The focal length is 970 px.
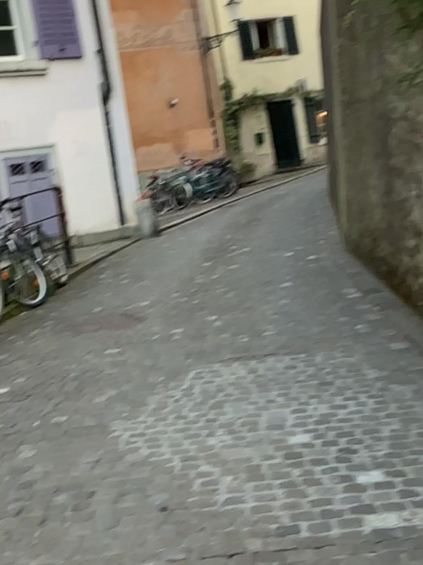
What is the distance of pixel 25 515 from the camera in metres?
3.96

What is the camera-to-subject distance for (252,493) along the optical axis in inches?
154

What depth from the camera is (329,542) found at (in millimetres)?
3425

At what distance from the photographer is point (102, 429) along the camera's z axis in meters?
4.92
